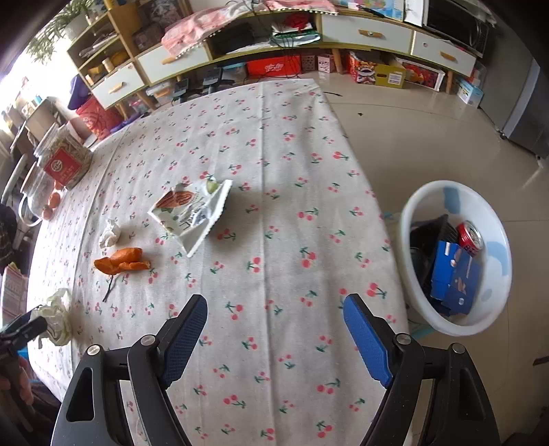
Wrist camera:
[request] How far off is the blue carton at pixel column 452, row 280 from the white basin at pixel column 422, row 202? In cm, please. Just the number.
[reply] 9.8
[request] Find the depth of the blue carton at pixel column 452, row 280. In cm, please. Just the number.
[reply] 16.6
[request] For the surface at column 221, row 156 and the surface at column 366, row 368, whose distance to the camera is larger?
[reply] surface at column 221, row 156
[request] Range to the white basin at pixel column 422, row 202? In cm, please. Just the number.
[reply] 20.6
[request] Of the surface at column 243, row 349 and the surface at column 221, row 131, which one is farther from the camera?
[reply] surface at column 221, row 131
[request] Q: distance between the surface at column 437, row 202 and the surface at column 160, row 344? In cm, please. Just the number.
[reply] 32.0
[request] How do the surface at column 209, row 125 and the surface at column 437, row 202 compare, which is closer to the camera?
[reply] surface at column 437, row 202
